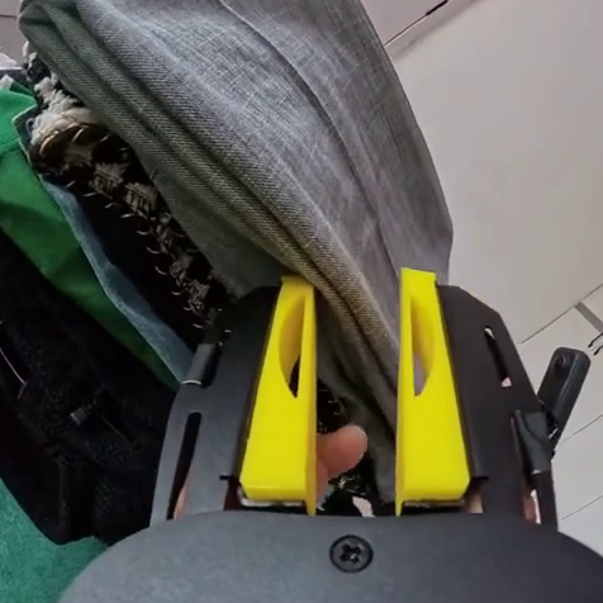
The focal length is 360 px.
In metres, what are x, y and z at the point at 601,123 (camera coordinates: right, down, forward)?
(1.844, -1.118, 1.539)

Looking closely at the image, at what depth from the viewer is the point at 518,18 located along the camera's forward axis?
1.298 metres

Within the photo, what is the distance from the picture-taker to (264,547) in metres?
0.051

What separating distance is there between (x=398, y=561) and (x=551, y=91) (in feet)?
7.833

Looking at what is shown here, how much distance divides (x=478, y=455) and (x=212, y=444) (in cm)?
5.6

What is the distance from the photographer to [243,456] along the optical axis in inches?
2.87

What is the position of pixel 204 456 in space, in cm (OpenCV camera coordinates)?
(-2.1, 3.3, 7.2)

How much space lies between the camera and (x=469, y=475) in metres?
0.062

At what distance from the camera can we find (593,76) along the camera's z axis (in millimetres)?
1374

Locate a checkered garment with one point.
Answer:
(118, 194)

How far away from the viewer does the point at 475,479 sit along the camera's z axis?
61 mm

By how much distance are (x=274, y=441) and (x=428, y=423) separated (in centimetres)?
3.4

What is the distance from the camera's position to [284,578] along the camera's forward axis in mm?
47

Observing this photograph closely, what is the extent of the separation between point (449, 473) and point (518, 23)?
2.263m

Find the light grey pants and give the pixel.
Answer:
[257,91]

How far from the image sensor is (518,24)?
1.319 meters
